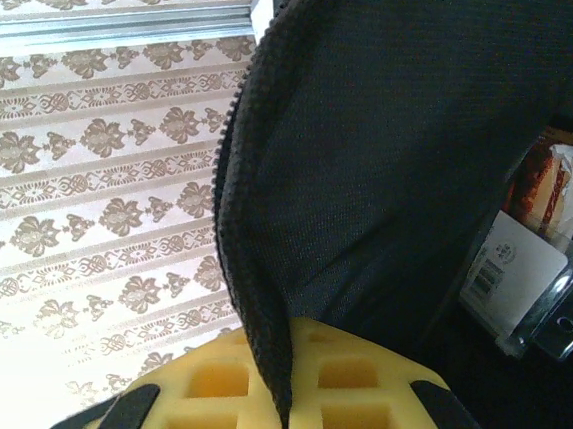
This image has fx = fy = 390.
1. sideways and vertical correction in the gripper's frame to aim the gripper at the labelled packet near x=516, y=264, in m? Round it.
right 0.15 metres and down 0.07 metres
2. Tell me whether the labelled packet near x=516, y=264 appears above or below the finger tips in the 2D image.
above
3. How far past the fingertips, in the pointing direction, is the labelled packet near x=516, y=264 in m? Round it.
approximately 0.13 metres
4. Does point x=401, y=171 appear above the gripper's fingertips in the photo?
yes
